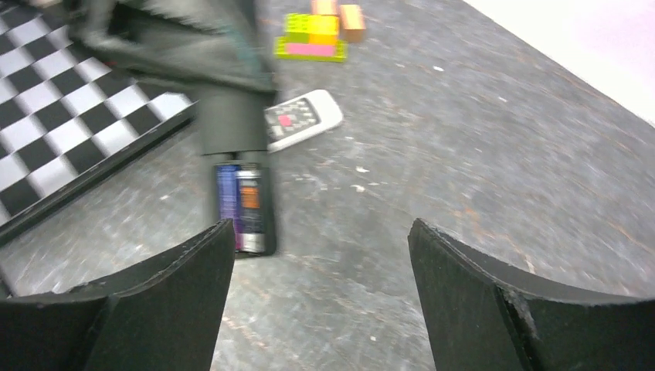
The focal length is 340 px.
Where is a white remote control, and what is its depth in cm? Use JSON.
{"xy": [307, 115], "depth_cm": 40.8}
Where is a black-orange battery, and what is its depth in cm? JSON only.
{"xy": [249, 175], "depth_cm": 16.8}
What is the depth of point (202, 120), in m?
0.166
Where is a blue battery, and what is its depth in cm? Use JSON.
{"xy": [225, 170], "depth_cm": 16.7}
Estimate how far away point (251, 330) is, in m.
0.323
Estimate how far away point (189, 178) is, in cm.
38.2
